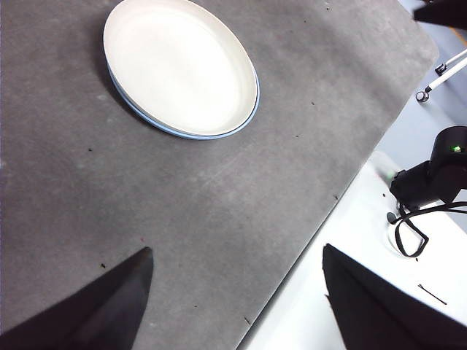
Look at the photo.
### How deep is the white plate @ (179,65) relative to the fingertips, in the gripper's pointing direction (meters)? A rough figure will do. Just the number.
0.36

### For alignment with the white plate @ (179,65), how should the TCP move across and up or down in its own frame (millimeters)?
left: 81, up: 53

